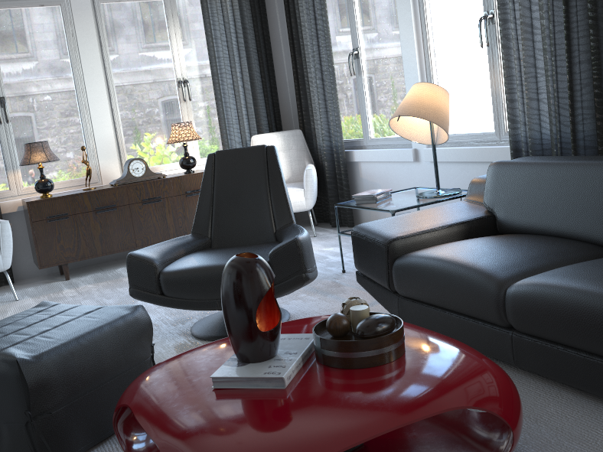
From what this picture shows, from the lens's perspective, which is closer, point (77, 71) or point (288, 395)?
point (288, 395)

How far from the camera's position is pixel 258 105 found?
5704 mm

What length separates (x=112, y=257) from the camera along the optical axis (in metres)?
5.41

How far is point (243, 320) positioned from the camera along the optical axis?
1710 mm

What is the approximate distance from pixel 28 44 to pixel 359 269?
11.3ft

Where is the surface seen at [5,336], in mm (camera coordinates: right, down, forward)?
(-956, 359, 2172)

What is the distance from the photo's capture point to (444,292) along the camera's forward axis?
2.46 m

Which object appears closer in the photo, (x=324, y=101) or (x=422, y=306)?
(x=422, y=306)

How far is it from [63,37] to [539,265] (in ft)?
13.6

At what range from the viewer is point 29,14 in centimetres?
499

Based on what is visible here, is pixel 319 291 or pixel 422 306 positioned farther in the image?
pixel 319 291

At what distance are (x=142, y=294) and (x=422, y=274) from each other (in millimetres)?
1237

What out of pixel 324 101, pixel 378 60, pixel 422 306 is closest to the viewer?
pixel 422 306

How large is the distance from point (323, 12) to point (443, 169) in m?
1.62

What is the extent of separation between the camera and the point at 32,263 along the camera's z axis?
5.14 metres

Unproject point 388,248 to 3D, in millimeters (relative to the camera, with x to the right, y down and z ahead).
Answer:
(352, 93, 2765)

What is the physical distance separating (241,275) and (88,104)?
3982 mm

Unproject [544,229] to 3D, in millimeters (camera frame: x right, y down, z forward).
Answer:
(967, 15, 2730)

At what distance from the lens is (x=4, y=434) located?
200 cm

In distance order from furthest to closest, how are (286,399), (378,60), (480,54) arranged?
(378,60) → (480,54) → (286,399)

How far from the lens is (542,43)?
3422 mm

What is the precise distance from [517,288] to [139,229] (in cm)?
342

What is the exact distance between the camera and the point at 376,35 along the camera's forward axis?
4.86 meters
